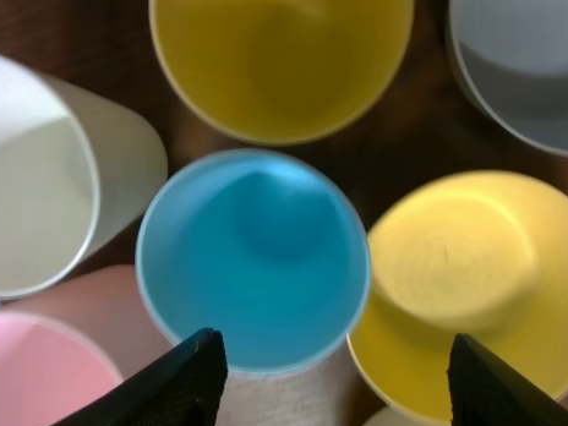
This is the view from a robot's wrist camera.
With respect to the fingertips, the pink cup seen at [29, 371] shows up on the left side of the frame.
For the pink cup seen at [29, 371] to get to the yellow bowl seen at [279, 66], it must be dragged across the image to the right.
For the pink cup seen at [29, 371] versus the yellow bowl seen at [279, 66] in the camera frame, the vertical direction is down.
